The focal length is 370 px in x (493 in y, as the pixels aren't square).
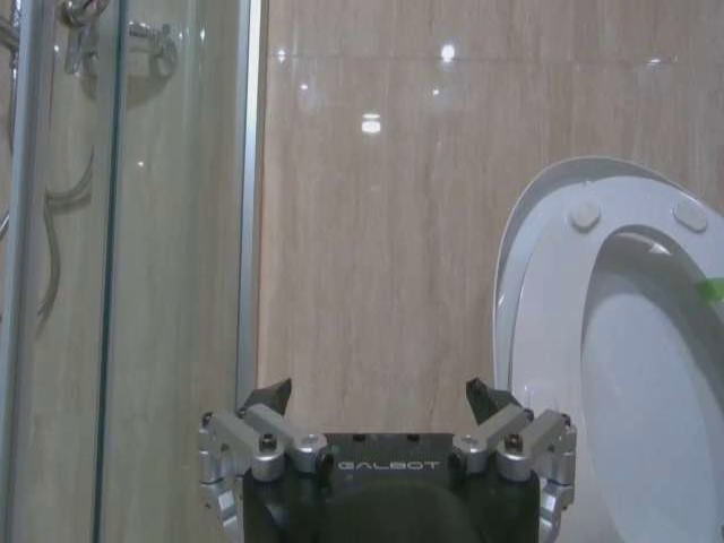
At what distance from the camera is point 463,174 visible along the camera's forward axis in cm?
72.0

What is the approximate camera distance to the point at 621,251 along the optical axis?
0.431 meters

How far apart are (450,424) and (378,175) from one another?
381 mm

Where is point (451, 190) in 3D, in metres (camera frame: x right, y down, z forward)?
(0.176, -0.125, 0.718)

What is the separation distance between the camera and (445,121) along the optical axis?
73.5 centimetres

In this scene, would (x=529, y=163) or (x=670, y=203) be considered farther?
(x=529, y=163)

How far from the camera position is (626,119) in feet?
2.337

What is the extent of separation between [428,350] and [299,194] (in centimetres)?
34.2

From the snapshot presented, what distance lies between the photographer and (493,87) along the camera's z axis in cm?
73.6

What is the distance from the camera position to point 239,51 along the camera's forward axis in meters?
0.752

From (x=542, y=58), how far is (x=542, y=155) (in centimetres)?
15.6

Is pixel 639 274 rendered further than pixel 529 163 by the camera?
No

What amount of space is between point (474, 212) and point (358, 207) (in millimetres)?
227

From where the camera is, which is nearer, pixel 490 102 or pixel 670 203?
pixel 670 203

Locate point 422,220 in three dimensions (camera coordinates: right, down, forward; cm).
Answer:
(11.7, -8.2, 71.5)

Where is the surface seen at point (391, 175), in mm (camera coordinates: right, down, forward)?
(59, -149, 731)

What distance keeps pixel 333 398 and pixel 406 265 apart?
0.769ft

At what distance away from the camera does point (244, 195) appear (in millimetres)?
732

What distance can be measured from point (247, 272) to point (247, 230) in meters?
0.063

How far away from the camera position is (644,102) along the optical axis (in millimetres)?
714

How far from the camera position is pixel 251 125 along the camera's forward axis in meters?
0.743
